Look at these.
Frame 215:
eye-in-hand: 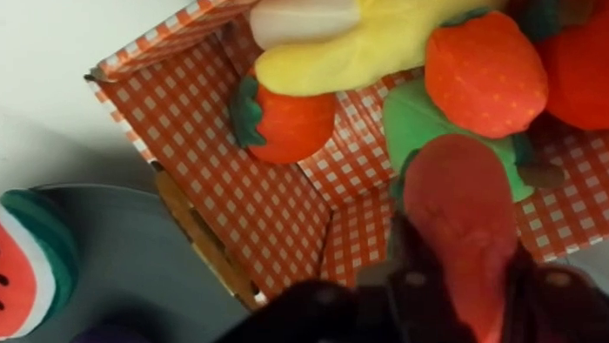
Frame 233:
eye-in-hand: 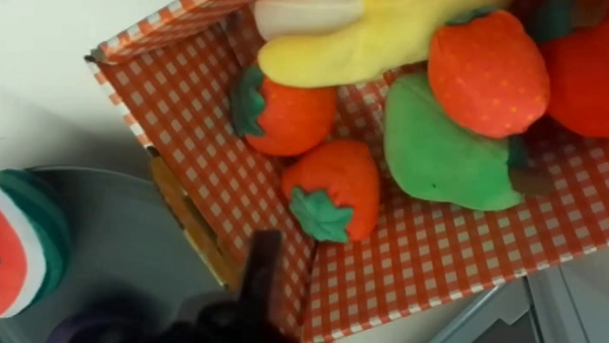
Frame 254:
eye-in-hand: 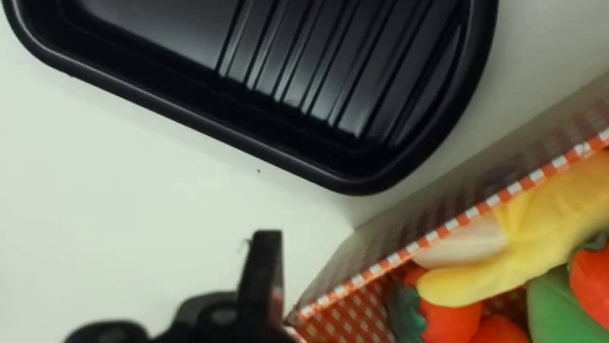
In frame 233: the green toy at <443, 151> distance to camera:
29.9 centimetres.
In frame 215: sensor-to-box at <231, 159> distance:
32.9 centimetres.
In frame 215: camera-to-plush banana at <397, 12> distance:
28.4 centimetres.
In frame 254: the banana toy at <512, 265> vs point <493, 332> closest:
The banana toy at <512, 265>.
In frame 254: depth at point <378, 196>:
39.4 centimetres.
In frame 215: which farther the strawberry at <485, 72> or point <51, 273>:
Point <51, 273>.
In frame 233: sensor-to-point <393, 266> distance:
33.1 centimetres.
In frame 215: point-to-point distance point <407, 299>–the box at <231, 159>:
22.1 centimetres.
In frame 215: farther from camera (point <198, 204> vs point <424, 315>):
Point <198, 204>.
